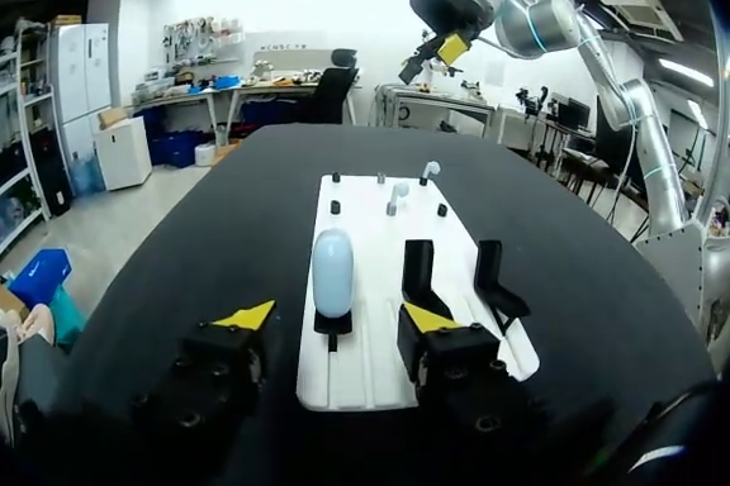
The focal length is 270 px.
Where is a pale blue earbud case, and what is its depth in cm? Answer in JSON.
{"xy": [333, 272], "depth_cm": 13.9}
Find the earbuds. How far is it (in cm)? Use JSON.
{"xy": [399, 191], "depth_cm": 27.7}
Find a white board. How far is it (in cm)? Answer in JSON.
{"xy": [363, 386], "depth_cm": 12.4}
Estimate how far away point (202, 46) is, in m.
2.50
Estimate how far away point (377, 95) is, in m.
2.77
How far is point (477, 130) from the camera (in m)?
2.84
